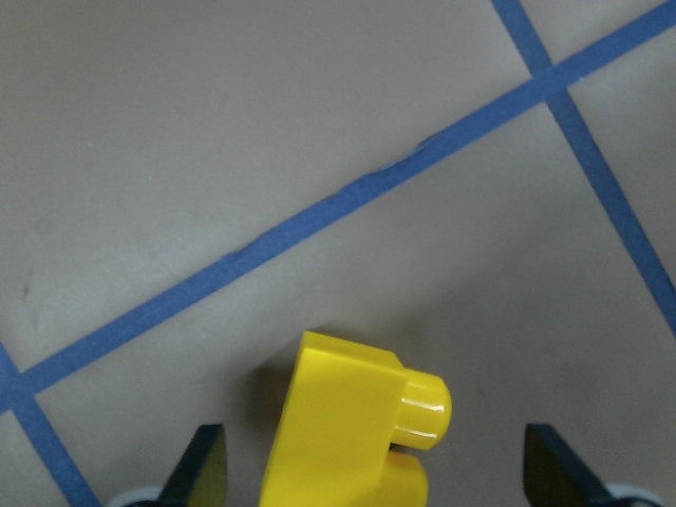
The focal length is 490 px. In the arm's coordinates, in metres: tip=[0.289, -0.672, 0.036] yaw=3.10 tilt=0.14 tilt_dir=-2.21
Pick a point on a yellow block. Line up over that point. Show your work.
Yellow block: pixel (354, 433)
Going straight down, the gripper lands at: (376, 425)
Error right in the picture: about -0.008 m
Error up in the picture: about -0.002 m
Picture right, in the arm's axes = (cos(yaw), sin(yaw)) = (cos(3.10), sin(3.10)) = (-0.999, 0.042)
Picture up, in the arm's axes = (-sin(yaw), cos(yaw)) = (-0.042, -0.999)
Move = error right * picture right + error up * picture up = -0.008 * (-0.999, 0.042) + (-0.002) * (-0.042, -0.999) = (0.008, 0.002) m
Target = tip + move = (0.289, -0.672) + (0.008, 0.002) = (0.297, -0.670) m
Length of the move = sqrt(0.008^2 + 0.002^2) = 0.008 m
Lined up already (within 0.02 m)? 0.008 < 0.02, so yes
